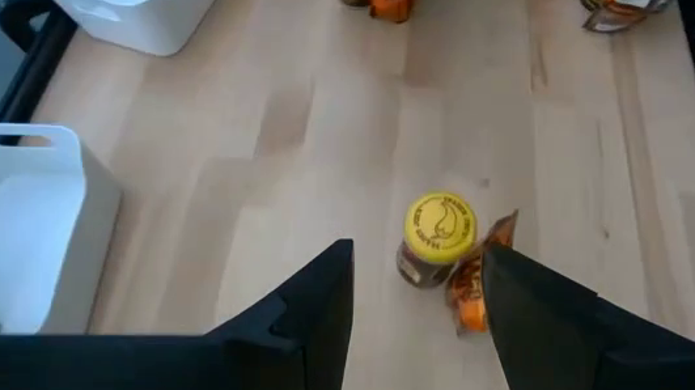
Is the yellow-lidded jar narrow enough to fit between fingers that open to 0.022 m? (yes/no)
No.
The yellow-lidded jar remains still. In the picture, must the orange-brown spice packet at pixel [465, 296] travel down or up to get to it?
Up.
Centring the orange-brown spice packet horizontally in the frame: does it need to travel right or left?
Left.
